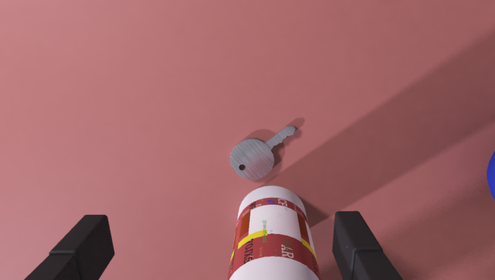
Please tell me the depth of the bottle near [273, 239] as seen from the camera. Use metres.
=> approx. 0.137 m
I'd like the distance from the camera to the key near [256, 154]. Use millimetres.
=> approx. 178 mm
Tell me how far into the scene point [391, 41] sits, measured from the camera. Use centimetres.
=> approx. 15.8 cm
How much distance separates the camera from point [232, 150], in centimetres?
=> approx. 17.8 cm
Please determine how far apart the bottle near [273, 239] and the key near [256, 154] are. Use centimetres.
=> approx. 5.5 cm
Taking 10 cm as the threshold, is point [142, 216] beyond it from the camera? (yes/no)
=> yes
